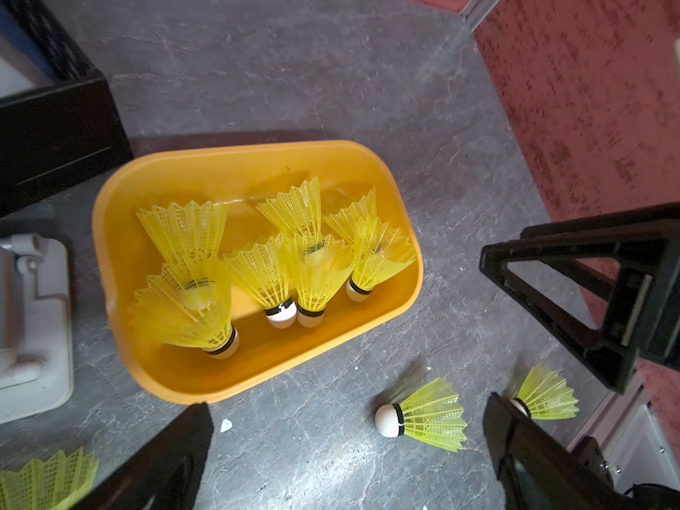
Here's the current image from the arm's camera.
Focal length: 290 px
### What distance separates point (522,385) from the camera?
About 14.7 in.

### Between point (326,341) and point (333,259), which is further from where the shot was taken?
Point (333,259).

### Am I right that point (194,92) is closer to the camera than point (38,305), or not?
No.

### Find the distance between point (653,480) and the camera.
About 18.0 in.

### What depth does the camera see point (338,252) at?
About 10.5 in.

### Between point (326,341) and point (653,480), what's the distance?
About 25.4 in.

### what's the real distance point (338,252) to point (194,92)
About 8.5 in.

